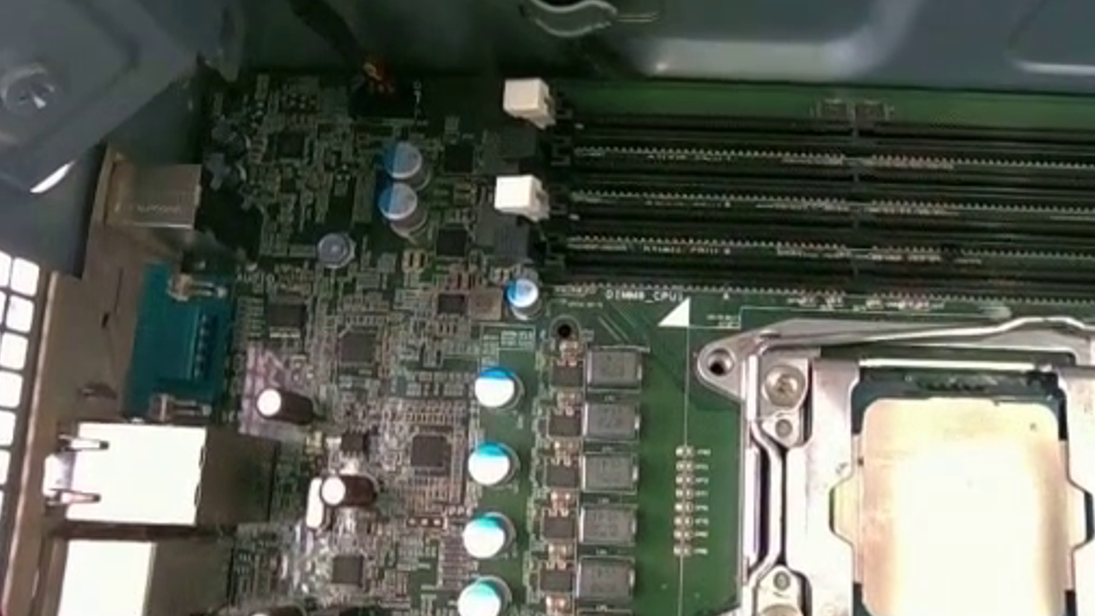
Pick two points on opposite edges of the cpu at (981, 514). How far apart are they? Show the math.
True size ≈ 4.6 cm
Edges: (834, 506), (1073, 519)
Apparent size = sqrt((1073 - 834)^2 + (519 - 506)^2) = 239 px
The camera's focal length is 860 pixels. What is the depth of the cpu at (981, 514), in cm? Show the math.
Distance = focal length * true size / apparent size = 860 * 4.6 / 239 = 16.6 cm
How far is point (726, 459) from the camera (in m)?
0.175
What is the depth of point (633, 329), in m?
0.180
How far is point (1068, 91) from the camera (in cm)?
18.8
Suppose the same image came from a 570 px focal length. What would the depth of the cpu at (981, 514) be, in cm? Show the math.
Distance = focal length * true size / apparent size = 570 * 4.6 / 239 = 11.0 cm
